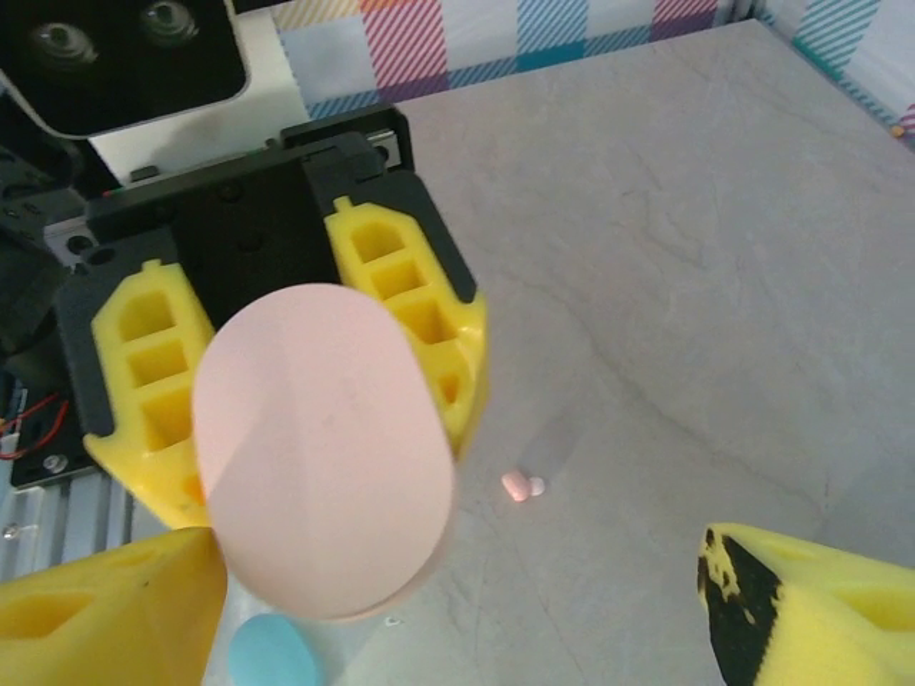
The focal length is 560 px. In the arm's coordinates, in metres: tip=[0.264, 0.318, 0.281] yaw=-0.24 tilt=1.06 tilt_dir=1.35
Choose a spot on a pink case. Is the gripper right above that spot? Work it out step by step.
Pink case: pixel (323, 445)
Going straight down, the gripper lands at: (459, 556)
Offset right in the image ≈ -0.021 m
Offset up in the image ≈ 0.013 m
Image right, in the arm's axes = (cos(yaw), sin(yaw)) = (cos(-0.24), sin(-0.24)) = (0.971, -0.238)
Image up, in the arm's axes = (-sin(yaw), cos(yaw)) = (0.238, 0.971)
Move = offset right * image right + offset up * image up = -0.021 * (0.971, -0.238) + 0.013 * (0.238, 0.971) = (-0.017, 0.018) m
Target = tip + move = (0.264, 0.318) + (-0.017, 0.018) = (0.247, 0.336) m
Length of the move = sqrt((-0.017)^2 + 0.018^2) = 0.025 m
Lined up (within 0.02 m)? 0.025 >= 0.02, so no
